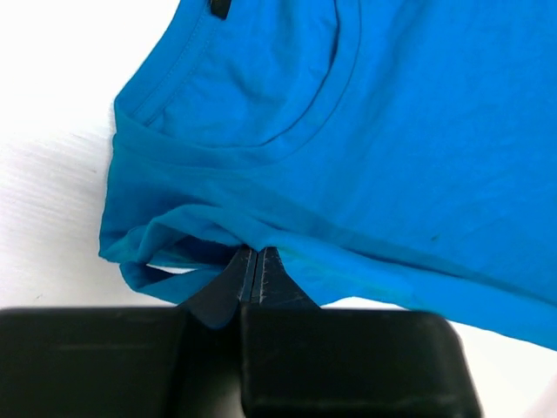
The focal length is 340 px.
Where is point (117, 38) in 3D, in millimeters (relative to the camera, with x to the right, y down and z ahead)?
(-79, -89, 173)

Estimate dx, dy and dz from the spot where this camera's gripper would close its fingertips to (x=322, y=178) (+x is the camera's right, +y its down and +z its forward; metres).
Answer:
(0.040, -0.040, 0.087)

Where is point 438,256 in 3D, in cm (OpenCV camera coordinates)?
(14.7, 3.9, 30.1)

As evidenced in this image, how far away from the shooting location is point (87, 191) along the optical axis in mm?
197

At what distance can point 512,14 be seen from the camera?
0.231 meters

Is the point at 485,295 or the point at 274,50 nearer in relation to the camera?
the point at 274,50

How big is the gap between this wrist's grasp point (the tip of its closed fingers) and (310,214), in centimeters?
10.4

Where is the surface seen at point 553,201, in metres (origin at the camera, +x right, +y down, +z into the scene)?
(0.265, -0.010, 0.318)

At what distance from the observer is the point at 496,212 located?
0.990 ft

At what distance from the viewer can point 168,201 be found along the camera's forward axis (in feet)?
0.701

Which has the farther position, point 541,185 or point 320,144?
point 541,185

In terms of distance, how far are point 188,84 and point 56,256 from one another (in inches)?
5.16

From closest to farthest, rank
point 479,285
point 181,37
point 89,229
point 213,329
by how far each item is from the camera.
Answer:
point 213,329, point 181,37, point 89,229, point 479,285

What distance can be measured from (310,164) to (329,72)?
0.058 m

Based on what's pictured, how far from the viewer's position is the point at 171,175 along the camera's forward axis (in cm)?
20.6

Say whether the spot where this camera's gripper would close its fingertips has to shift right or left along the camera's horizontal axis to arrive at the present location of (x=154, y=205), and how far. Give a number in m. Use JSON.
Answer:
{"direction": "left", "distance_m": 0.068}

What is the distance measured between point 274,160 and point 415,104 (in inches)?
4.20

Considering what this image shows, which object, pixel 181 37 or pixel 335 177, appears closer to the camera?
pixel 181 37

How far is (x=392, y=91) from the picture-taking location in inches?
8.91

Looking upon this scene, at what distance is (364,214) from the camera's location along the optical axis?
10.21 inches

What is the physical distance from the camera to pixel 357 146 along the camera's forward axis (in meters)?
0.235

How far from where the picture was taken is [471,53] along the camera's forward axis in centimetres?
23.3

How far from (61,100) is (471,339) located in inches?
16.82

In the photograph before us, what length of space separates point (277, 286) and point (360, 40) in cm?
17.7

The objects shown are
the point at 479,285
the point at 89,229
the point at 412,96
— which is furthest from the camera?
the point at 479,285

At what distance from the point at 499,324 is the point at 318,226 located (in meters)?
0.242

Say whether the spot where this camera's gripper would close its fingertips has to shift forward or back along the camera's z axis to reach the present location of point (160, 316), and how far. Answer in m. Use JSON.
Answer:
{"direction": "back", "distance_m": 0.115}
